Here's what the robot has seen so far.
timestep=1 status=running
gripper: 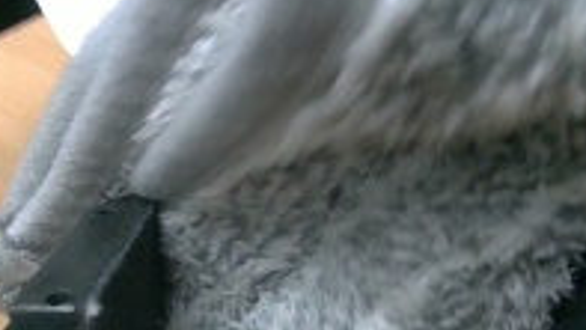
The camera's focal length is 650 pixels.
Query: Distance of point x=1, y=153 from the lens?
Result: 35.9 centimetres
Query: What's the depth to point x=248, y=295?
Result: 9.1 centimetres
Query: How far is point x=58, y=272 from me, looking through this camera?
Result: 7.5 centimetres
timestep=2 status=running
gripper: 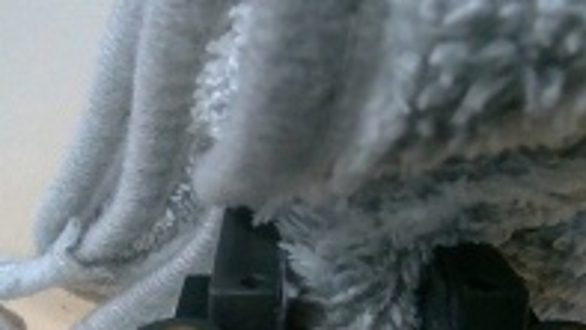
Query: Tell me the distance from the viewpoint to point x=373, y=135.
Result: 7.5 centimetres
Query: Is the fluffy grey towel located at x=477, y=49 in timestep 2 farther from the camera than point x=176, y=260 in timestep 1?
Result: no
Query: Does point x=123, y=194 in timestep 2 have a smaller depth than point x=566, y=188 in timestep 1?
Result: no
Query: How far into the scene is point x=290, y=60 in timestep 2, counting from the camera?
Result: 7.4 centimetres
